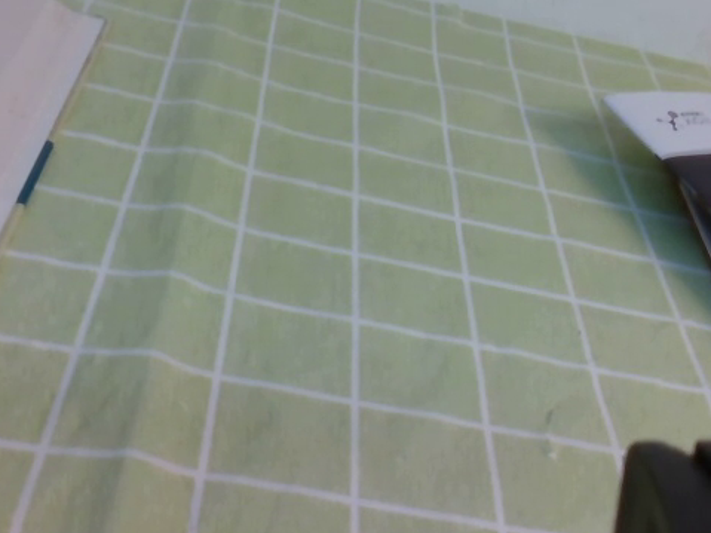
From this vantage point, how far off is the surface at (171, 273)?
13.6 in
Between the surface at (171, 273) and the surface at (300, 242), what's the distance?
2.4 in
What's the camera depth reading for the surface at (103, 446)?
11.2 in
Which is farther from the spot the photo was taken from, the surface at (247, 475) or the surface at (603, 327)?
the surface at (603, 327)
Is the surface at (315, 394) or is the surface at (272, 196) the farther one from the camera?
the surface at (272, 196)
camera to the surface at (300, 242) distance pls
14.9 in
